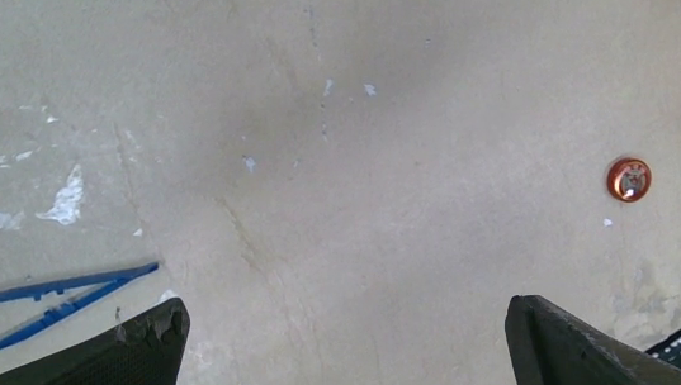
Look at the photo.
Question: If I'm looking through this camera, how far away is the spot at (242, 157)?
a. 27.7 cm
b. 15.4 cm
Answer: a. 27.7 cm

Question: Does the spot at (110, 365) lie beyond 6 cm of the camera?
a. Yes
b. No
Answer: a. Yes

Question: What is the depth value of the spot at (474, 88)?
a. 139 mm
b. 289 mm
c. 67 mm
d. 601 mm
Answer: b. 289 mm

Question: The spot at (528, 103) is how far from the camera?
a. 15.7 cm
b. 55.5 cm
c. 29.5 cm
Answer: c. 29.5 cm

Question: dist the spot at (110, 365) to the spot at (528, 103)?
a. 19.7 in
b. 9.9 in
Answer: b. 9.9 in

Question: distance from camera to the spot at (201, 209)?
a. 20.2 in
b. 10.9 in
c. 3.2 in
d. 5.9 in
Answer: b. 10.9 in

